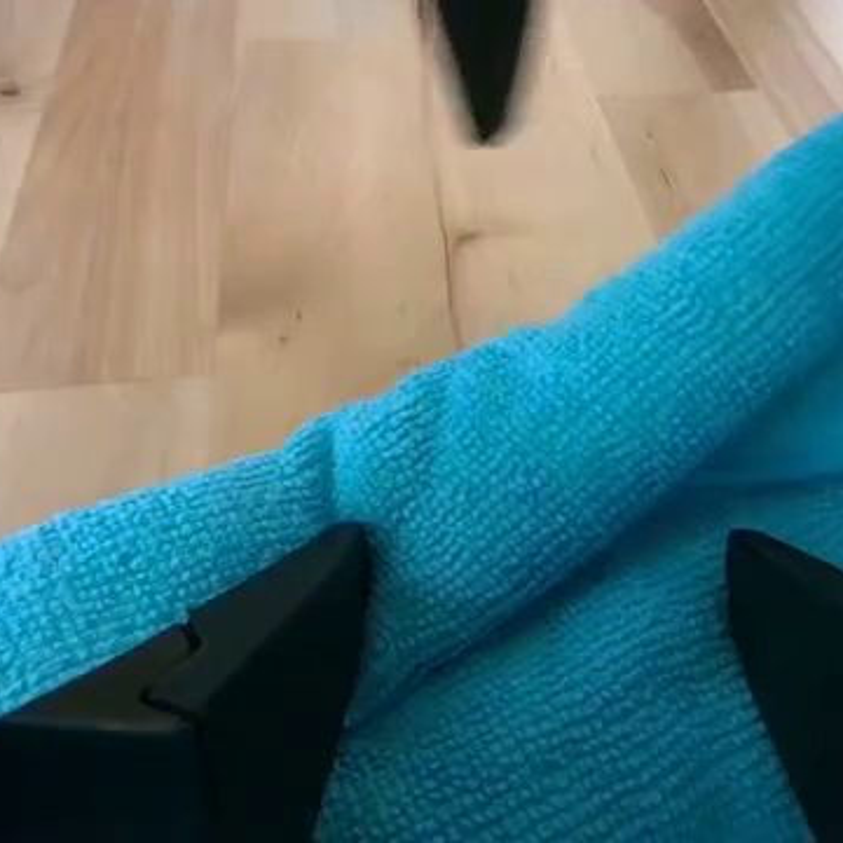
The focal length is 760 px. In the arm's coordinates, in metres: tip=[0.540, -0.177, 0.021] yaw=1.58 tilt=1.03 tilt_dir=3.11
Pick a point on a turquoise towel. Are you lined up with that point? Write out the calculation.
Turquoise towel: pixel (729, 401)
Going straight down, the gripper lands at: (547, 561)
Error right in the image ≈ 0.023 m
Error up in the image ≈ 0.015 m
Image right, in the arm's axes = (cos(yaw), sin(yaw)) = (cos(1.58), sin(1.58)) = (-0.009, 1.000)
Image up, in the arm's axes = (-sin(yaw), cos(yaw)) = (-1.000, -0.009)
Move = error right × image right + error up × image up = 0.023 × (-0.009, 1.000) + 0.015 × (-1.000, -0.009) = (-0.015, 0.023) m
Goal = tip + move = (0.540, -0.177) + (-0.015, 0.023) = (0.525, -0.154) m
Length of the move = √((-0.015)² + 0.023²) = 0.027 m
Lined up (within 0.02 m)? 0.027 ≥ 0.02, so no
